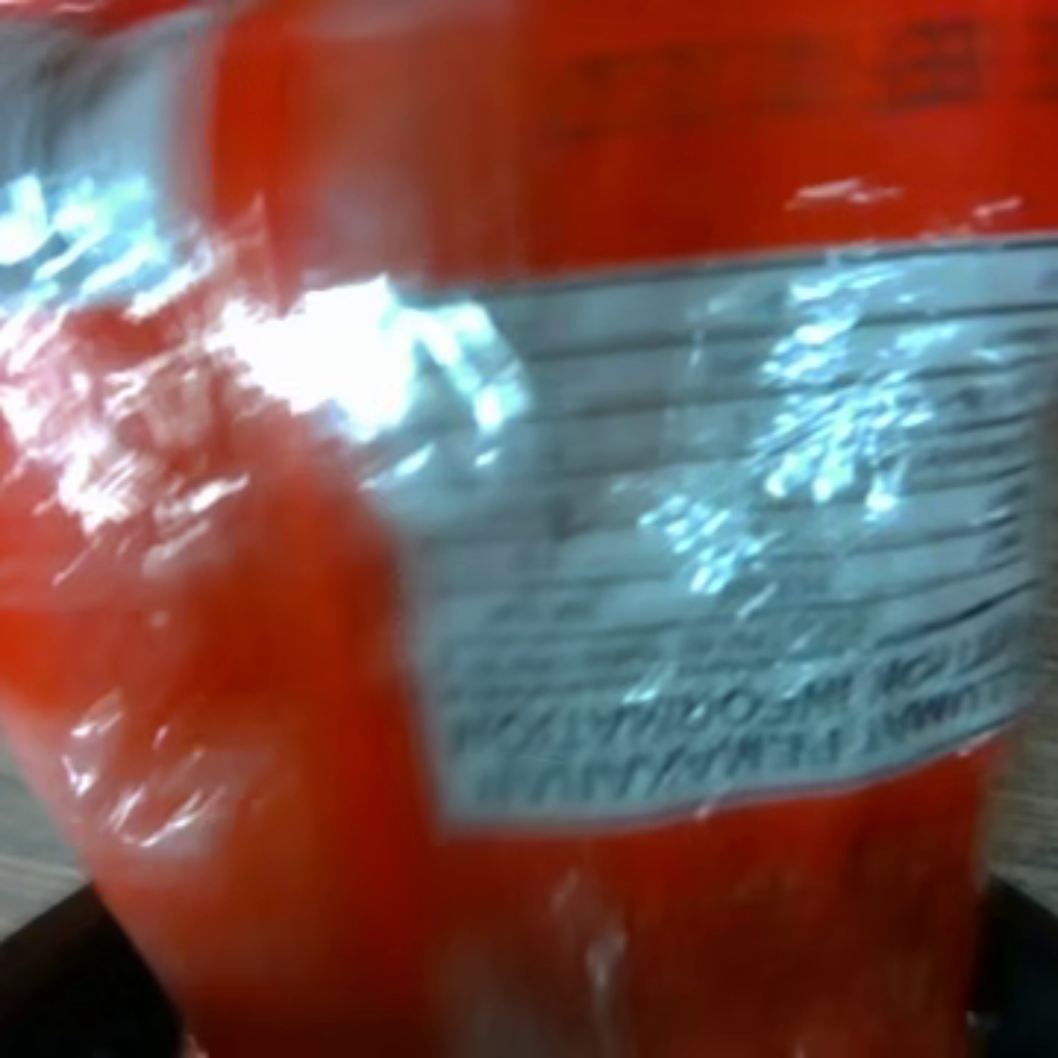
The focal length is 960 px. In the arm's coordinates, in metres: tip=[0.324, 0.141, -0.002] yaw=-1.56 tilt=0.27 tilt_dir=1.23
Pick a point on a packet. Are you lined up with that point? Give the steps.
Packet: pixel (430, 362)
Where the gripper would land: (579, 810)
Gap right in the image ≈ -0.006 m
Gap up in the image ≈ 0.052 m
Image right, in the arm's axes = (cos(yaw), sin(yaw)) = (cos(-1.56), sin(-1.56)) = (0.011, -1.000)
Image up, in the arm's axes = (-sin(yaw), cos(yaw)) = (1.000, 0.011)
Move = gap right × image right + gap up × image up = -0.006 × (0.011, -1.000) + 0.052 × (1.000, 0.011) = (0.052, 0.007) m
Target = tip + move = (0.324, 0.141) + (0.052, 0.007) = (0.376, 0.148) m
Distance to move = √(0.052² + 0.007²) = 0.052 m
Lined up (within 0.02 m)? 0.052 ≥ 0.02, so no
